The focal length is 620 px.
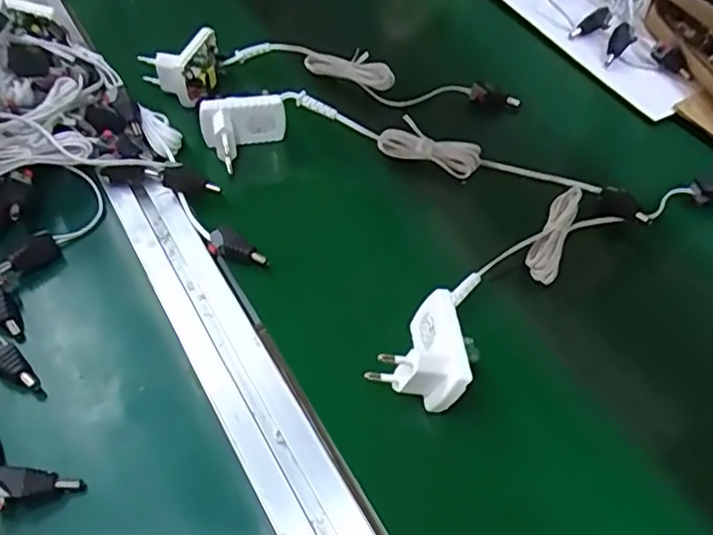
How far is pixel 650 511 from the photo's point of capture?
459 mm

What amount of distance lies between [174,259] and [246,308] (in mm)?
66

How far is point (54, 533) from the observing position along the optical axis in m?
0.294

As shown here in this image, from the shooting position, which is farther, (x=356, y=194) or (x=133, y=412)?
(x=356, y=194)

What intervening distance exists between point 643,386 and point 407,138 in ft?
2.237

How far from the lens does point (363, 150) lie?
472 mm

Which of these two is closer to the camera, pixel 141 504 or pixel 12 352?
pixel 141 504

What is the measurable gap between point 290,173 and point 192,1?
344 millimetres

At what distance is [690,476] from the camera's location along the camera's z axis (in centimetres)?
93.2

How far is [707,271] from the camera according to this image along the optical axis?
0.902 m

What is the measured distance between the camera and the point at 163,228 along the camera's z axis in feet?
1.365

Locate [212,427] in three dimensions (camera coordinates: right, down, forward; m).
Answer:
(-0.075, 0.084, 0.326)

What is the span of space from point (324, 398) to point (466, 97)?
0.895 ft

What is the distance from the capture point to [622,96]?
0.527m

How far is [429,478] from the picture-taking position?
0.457m

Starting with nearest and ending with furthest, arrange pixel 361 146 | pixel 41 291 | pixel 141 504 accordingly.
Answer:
pixel 141 504 < pixel 41 291 < pixel 361 146

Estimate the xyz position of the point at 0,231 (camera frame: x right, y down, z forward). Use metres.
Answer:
(-0.222, -0.023, 0.390)

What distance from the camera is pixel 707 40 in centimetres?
53.9

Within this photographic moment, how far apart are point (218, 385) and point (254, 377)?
20 millimetres

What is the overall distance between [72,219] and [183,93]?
5.66 inches

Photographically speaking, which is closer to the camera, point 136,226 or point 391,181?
point 136,226

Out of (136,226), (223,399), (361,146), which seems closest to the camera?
(223,399)

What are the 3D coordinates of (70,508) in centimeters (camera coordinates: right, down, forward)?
(-13.8, 11.6, 30.2)
